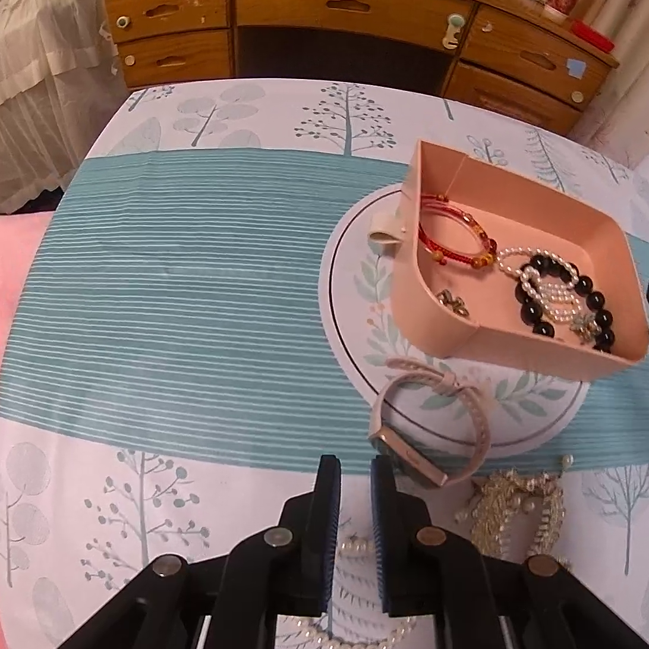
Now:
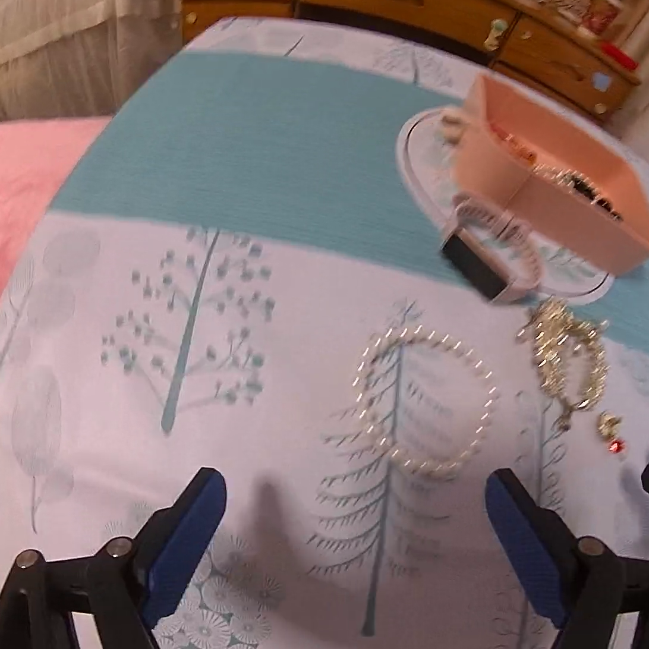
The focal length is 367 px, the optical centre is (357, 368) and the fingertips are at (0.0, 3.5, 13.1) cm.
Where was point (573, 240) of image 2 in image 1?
[537, 366]
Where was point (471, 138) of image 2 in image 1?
[404, 267]
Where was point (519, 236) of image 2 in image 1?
[466, 394]
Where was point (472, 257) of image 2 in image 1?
[401, 459]
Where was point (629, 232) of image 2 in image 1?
[603, 355]
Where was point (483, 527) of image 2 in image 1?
out of view
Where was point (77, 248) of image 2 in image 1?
[33, 464]
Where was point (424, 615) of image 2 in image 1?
out of view
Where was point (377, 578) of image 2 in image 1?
out of view
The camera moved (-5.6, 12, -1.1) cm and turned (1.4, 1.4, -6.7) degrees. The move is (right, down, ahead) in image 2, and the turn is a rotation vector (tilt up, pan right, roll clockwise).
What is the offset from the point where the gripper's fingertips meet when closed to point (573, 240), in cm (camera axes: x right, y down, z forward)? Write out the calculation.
Same point in image 1: (537, 366)
Lens distortion: too large to triangulate
Depth by eye ≈ 24.2 cm
Right of the camera ≈ 17.2 cm
Down from the camera ≈ -10.1 cm
From the fingertips = (right, down, depth) - fingertips = (17.2, -10.1, 24.2) - (0.0, 3.5, 13.1) = (17.2, -13.6, 11.1) cm
Would the fingertips close on that exact spot? no
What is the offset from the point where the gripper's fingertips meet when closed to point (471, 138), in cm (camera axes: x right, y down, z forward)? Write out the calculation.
Same point in image 1: (404, 267)
Lens distortion: too large to triangulate
Depth by eye ≈ 22.5 cm
Right of the camera ≈ 8.5 cm
Down from the camera ≈ -17.1 cm
From the fingertips = (right, down, depth) - fingertips = (8.5, -17.1, 22.5) - (0.0, 3.5, 13.1) = (8.5, -20.6, 9.4) cm
Would the fingertips close on that exact spot? no
